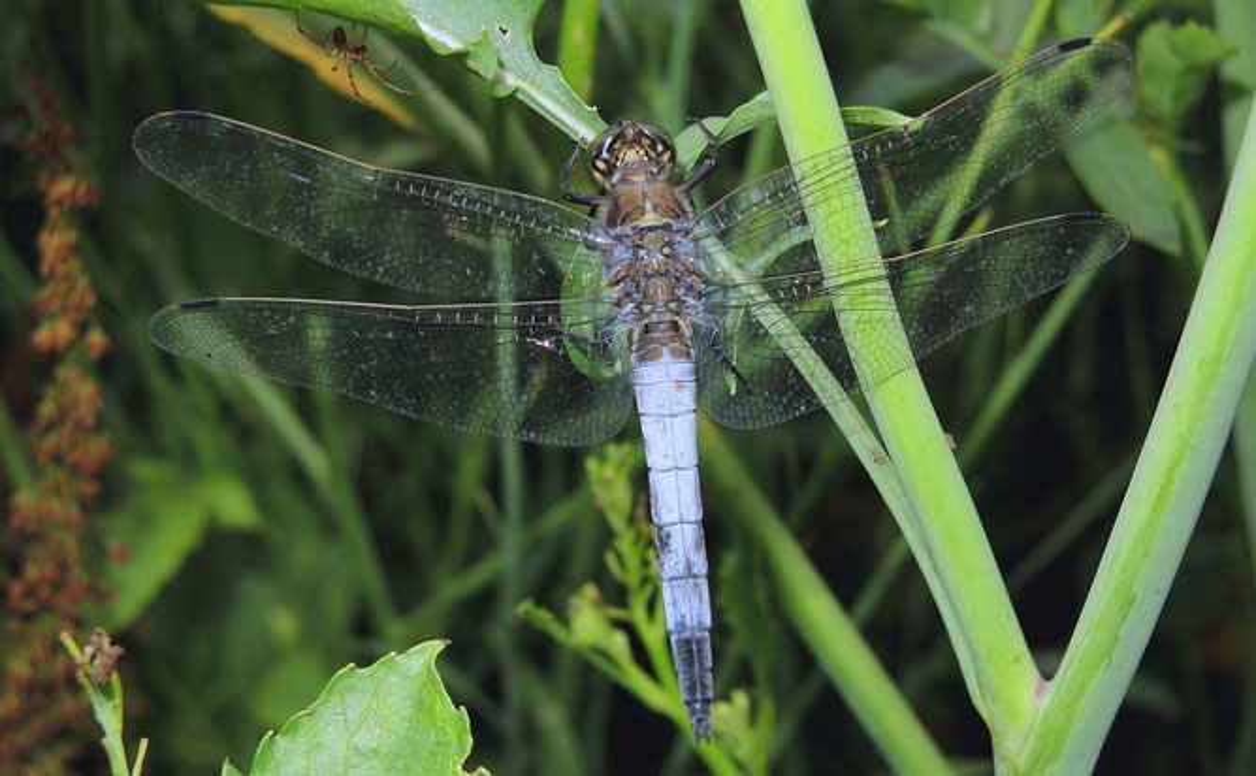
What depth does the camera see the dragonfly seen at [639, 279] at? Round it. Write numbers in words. Fifteen centimetres.
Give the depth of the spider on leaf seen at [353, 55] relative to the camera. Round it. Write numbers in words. Fourteen centimetres.
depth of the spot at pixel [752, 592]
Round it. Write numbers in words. Fifteen centimetres.
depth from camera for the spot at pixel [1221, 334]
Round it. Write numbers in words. Twelve centimetres.
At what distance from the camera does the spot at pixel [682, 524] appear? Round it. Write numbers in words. Fifteen centimetres.
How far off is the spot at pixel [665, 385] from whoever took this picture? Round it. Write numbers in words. Fifteen centimetres.
